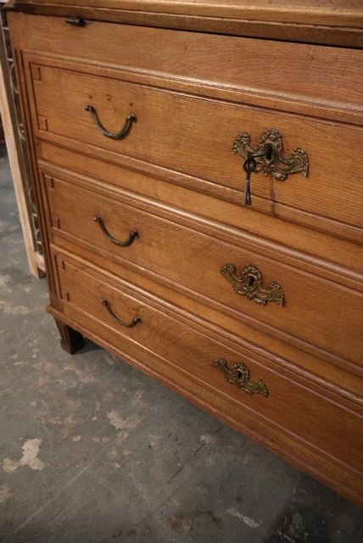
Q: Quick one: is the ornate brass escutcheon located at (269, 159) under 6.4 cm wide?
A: no
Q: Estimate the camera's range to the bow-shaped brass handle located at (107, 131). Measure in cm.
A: 113.0 cm
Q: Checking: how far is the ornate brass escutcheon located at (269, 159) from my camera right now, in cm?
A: 96.1 cm
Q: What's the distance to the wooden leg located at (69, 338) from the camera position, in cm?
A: 159.9 cm
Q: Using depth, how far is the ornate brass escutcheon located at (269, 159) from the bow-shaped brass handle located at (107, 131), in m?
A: 0.309 m
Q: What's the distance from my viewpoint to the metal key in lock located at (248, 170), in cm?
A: 96.3 cm
